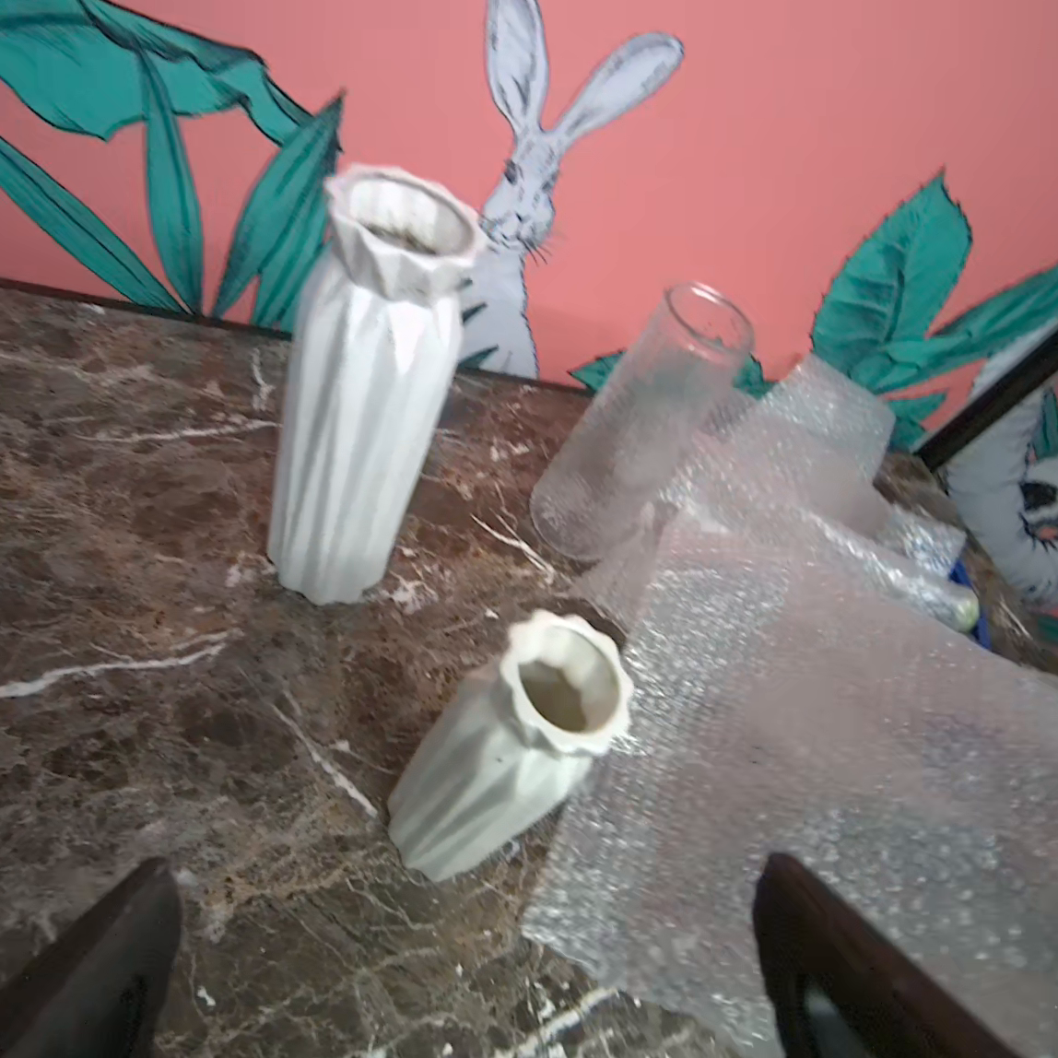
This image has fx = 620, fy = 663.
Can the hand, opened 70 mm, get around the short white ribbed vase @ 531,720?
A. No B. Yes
B
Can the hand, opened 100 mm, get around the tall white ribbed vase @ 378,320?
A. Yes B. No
A
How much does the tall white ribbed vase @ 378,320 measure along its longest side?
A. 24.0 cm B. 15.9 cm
A
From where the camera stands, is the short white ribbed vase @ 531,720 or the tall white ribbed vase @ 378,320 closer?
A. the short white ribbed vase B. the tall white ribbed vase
A
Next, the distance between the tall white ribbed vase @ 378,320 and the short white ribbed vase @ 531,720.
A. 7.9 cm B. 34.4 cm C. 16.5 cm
C
